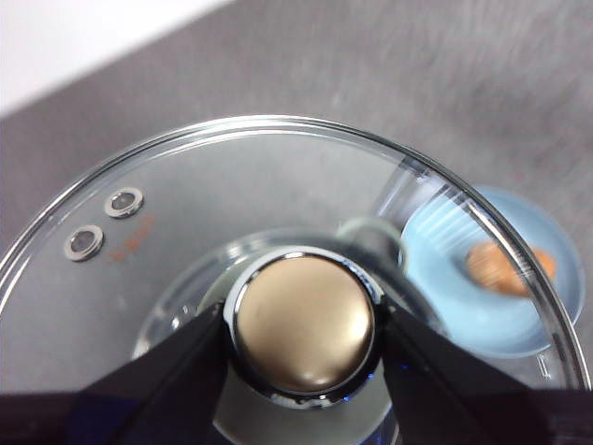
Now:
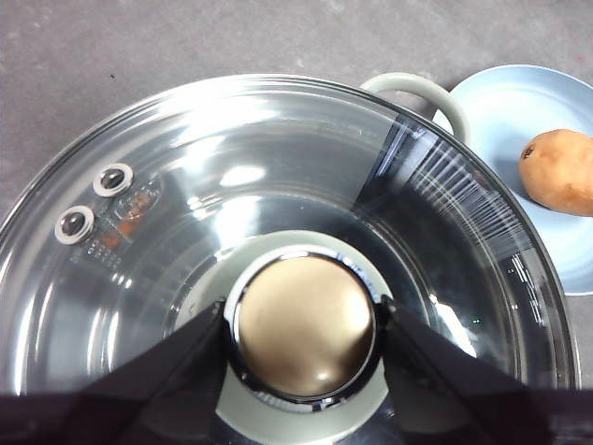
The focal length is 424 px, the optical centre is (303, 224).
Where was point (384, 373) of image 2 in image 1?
moved
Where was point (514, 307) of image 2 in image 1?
hidden
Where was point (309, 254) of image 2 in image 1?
moved
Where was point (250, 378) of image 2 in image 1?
moved
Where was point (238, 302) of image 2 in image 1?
moved
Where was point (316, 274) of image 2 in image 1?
moved
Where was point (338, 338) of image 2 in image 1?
moved
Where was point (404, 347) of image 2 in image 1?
on the gripper
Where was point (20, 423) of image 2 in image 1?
on the gripper
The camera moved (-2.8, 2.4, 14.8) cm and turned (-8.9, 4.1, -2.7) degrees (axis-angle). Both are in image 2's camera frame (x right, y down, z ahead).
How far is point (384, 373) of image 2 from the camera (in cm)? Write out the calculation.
In image 1: it moved, so can't triangulate
Depth ≈ 12.6 cm
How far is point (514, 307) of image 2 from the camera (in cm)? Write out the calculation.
In image 1: hidden, so can't triangulate
Depth ≈ 18.4 cm
